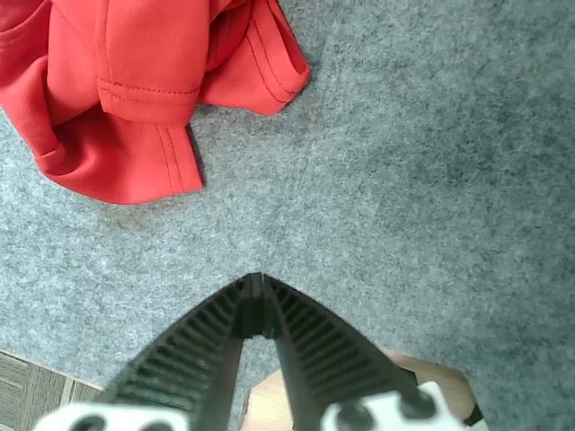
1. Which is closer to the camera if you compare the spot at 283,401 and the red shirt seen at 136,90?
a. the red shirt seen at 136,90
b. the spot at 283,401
a
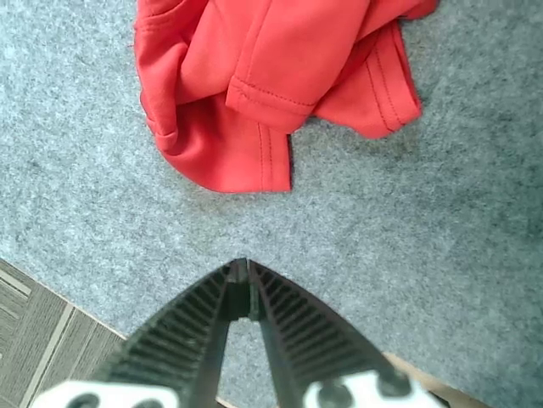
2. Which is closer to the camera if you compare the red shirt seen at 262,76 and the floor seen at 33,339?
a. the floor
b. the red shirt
b
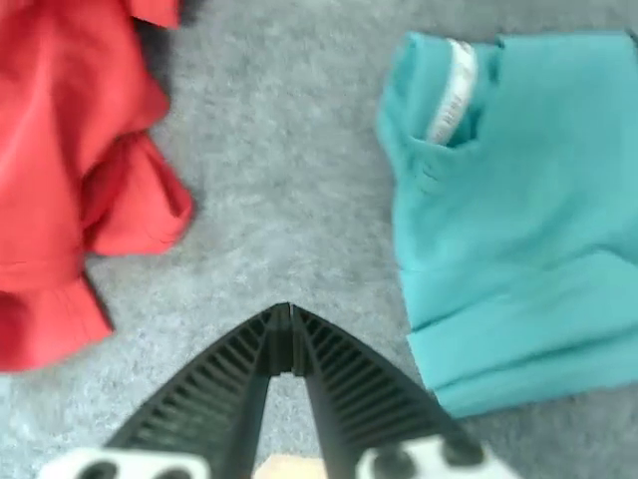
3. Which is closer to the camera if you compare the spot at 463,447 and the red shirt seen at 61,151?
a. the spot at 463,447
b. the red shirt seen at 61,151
a
